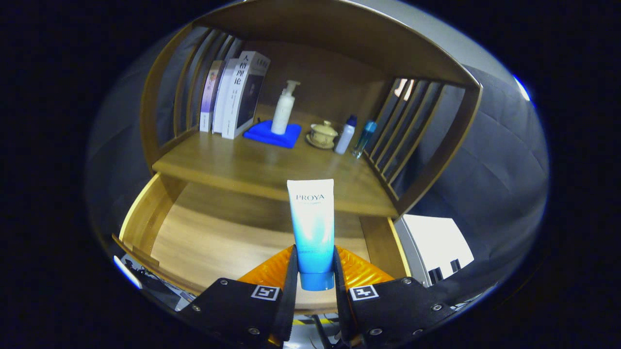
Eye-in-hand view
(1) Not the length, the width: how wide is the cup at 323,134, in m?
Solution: Approximately 0.075 m
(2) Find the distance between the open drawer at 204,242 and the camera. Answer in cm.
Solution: Approximately 23.7 cm
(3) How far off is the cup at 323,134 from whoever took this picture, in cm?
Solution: Approximately 41.0 cm
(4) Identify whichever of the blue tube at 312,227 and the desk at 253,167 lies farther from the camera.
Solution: The desk
